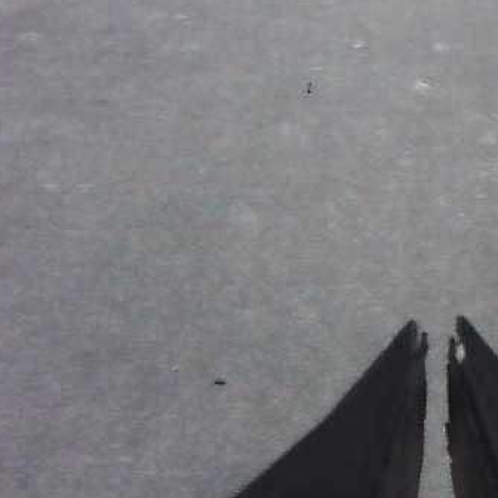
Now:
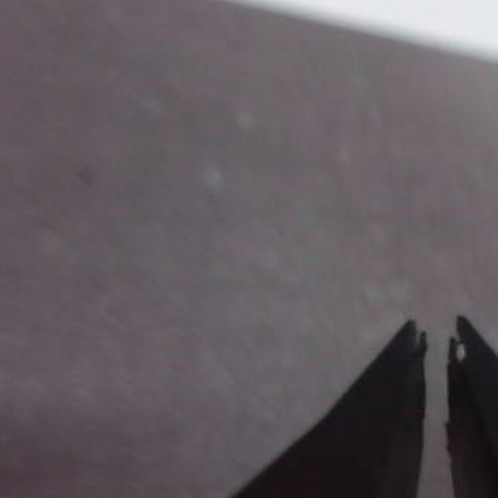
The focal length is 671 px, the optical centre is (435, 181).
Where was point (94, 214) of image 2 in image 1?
[317, 110]
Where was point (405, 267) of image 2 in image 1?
out of view
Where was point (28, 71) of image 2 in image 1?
[250, 29]
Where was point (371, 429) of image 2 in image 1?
on the gripper
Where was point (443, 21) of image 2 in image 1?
out of view
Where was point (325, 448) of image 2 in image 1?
on the gripper
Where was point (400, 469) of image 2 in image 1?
on the gripper
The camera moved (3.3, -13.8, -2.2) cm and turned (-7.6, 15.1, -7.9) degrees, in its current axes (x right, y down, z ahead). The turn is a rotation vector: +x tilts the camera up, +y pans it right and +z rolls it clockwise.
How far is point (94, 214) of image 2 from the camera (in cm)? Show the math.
Same point in image 1: (317, 110)
Lens distortion: small
With the camera's turn undone = (317, 110) rotated by (7.6, -15.1, 7.9) degrees = (135, -23)
Shift in y = -23 − 214 = -237 px
Pixels from centre = -23 − 181 = -204 px
Depth = (focal length × move down − pixels from centre × move ahead) / shift = (671 × (-13.8) − (-204) × (-2.2)) / (-237) = (-9259.8 − 448.8) / (-237) = -9708.6 / (-237) = 41.0 cm
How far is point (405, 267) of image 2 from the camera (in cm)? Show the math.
Same point in image 1: out of view, so can't triangulate
Depth by eye ≈ 46.6 cm
